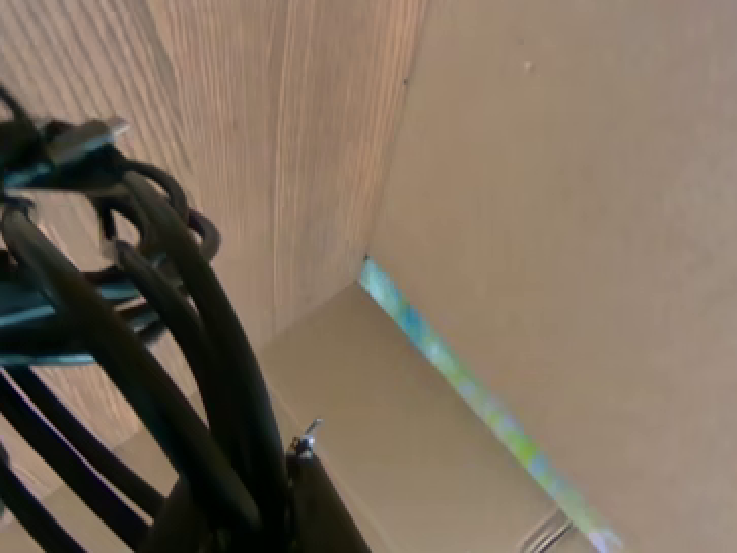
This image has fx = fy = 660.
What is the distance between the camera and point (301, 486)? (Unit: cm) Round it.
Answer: about 8 cm
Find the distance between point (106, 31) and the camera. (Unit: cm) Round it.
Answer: about 37 cm
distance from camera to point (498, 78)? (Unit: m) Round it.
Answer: about 0.59 m
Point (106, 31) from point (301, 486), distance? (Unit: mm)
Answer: about 363 mm
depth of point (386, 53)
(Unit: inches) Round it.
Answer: about 24 in
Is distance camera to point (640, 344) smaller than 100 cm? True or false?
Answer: true
